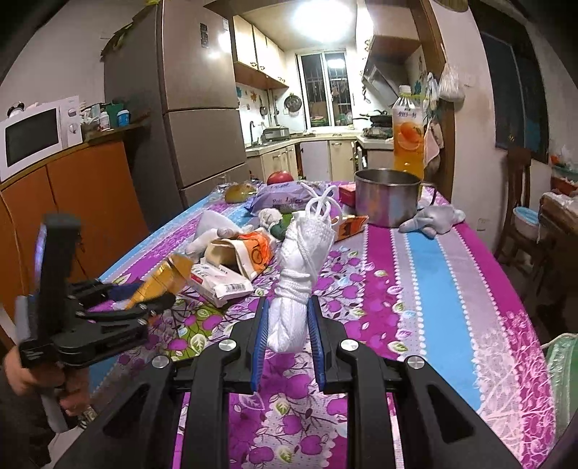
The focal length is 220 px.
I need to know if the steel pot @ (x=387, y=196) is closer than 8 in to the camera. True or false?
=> False.
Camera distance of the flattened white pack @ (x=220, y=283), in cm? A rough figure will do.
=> Roughly 26 cm.
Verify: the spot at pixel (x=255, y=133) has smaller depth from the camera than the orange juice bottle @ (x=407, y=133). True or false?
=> False.
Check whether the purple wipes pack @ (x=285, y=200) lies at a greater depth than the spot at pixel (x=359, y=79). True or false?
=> False.
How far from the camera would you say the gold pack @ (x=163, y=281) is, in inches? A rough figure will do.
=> Roughly 8 in.
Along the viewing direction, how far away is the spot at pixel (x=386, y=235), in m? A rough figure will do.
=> Roughly 0.38 m.
